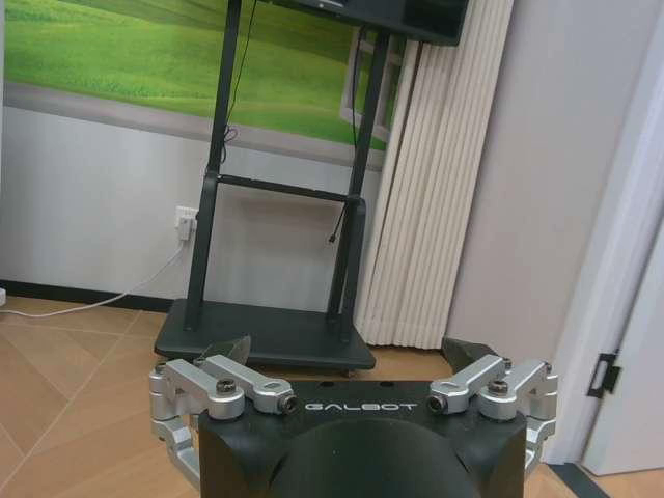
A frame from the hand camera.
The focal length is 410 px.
- What's the range from the camera to the point at (602, 368) (m)? A rough figure will do.
- Around 1.0 metres
- What's the range from the camera to the point at (292, 126) (m)? A rough figure will do.
- Around 1.5 metres
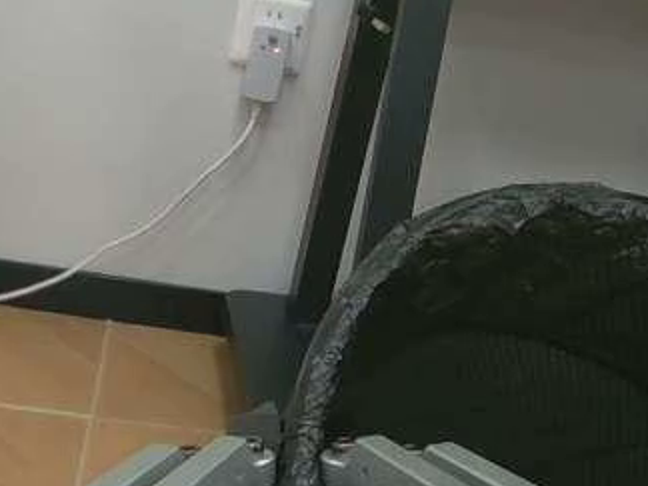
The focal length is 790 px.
- What's the range from the camera to the point at (509, 93) (m)? A rough figure will do.
- Around 1.0 metres
- What's the range from the camera to the point at (197, 205) (m)? A rough figure will do.
- Around 1.0 metres
